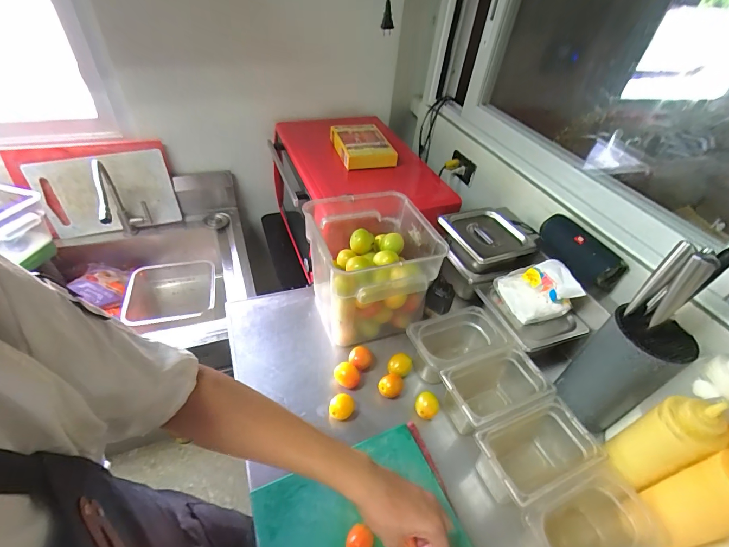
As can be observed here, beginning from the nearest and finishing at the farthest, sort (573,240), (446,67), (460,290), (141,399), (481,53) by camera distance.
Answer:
(141,399) → (573,240) → (460,290) → (481,53) → (446,67)

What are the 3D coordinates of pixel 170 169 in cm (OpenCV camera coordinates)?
(-62.8, -33.6, 114.8)

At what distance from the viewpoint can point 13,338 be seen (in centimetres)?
21.8

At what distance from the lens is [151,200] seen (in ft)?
3.654

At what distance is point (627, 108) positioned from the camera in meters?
1.546

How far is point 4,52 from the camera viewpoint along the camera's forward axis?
3.333 ft

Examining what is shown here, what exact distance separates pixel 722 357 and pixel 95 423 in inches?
27.85

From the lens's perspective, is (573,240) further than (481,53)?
No

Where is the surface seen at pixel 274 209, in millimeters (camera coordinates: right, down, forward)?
(-345, -244, 1355)

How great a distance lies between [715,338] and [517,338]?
0.303 m

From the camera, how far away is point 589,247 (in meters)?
0.703

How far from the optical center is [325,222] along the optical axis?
29.16 inches

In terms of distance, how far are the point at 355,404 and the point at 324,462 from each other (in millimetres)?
210

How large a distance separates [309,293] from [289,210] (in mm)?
651

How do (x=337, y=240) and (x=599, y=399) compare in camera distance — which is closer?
(x=599, y=399)

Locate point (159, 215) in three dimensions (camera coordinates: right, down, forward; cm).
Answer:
(-66.5, -18.9, 114.9)

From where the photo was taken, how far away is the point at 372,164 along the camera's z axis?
95.4 centimetres

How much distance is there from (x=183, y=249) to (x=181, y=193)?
0.191 metres

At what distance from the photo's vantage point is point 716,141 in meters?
1.483

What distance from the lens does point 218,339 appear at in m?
0.874

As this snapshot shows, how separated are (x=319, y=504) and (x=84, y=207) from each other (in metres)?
1.070

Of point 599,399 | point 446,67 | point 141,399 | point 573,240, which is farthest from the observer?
point 446,67

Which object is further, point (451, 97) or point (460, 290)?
point (451, 97)
